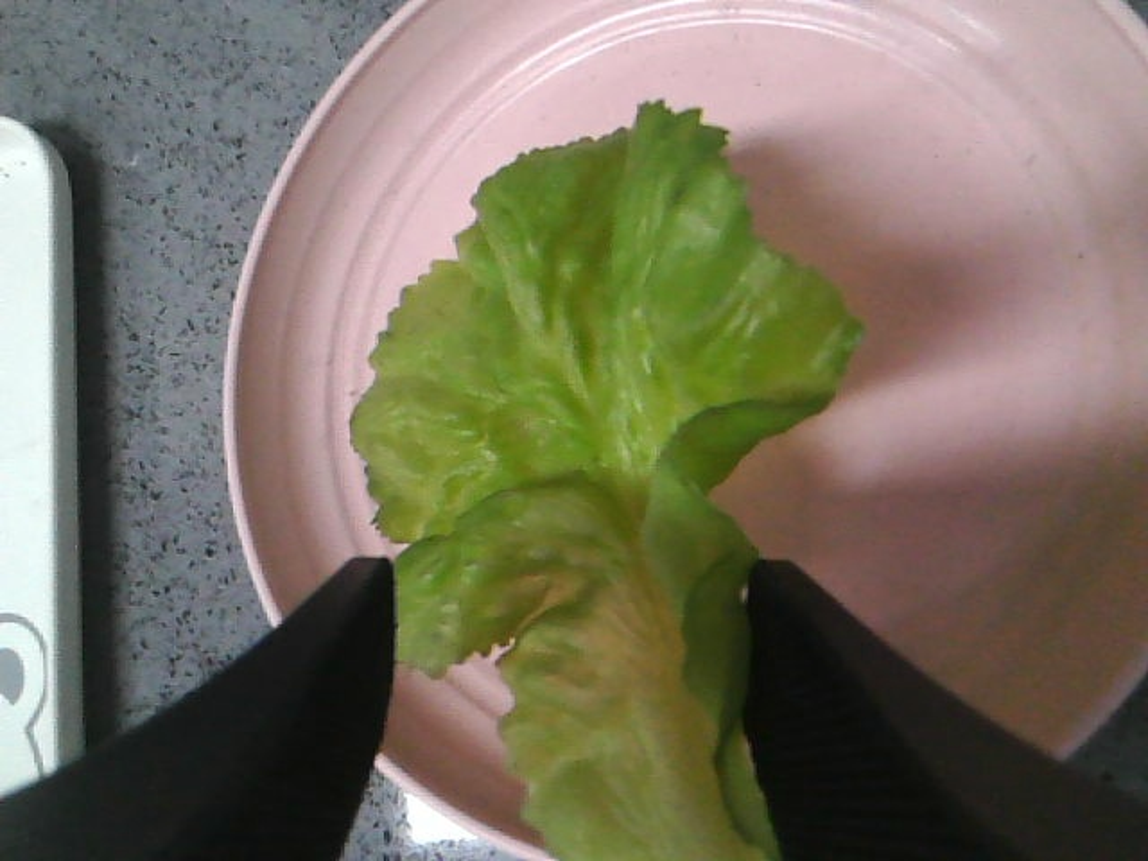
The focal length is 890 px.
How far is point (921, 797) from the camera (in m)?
0.068
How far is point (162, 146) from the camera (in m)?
0.268
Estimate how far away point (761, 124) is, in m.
0.189
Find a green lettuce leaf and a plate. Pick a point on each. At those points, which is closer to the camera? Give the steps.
Green lettuce leaf: pixel (580, 372), depth ≈ 14.3 cm
Plate: pixel (939, 151), depth ≈ 17.2 cm
Comparison: 14.3 < 17.2
Closer to the camera: green lettuce leaf
